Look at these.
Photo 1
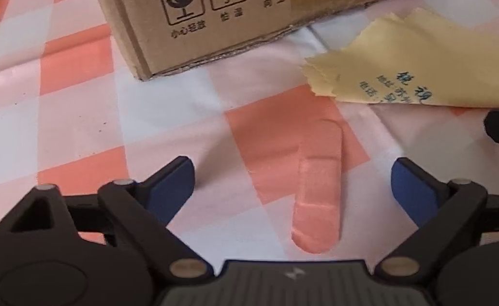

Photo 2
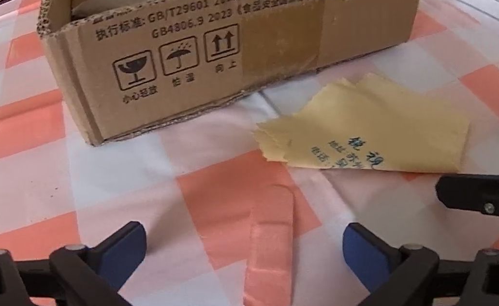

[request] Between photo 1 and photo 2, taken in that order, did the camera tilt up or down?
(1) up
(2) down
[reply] (1)
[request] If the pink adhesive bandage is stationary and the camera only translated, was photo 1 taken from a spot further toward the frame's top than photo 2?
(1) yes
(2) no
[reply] (2)
